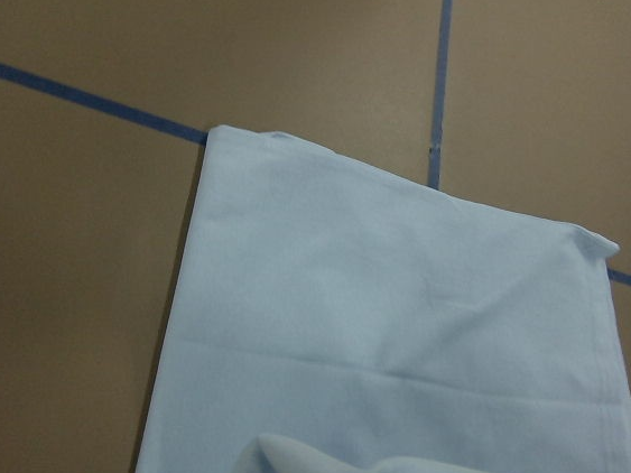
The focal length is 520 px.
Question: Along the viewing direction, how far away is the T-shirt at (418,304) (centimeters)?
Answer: The T-shirt at (418,304) appears at a camera distance of 36.8 cm.

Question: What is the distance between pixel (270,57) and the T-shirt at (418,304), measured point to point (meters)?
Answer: The segment joining pixel (270,57) and the T-shirt at (418,304) has a length of 0.212 m.

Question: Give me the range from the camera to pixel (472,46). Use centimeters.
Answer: The depth of pixel (472,46) is 47.1 cm.

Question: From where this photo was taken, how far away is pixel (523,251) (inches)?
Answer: From where the picture was taken, pixel (523,251) is about 16.3 in away.

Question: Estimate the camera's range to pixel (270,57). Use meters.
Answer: Along the camera's viewing axis, pixel (270,57) is 0.392 m out.

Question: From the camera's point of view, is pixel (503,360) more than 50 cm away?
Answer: no

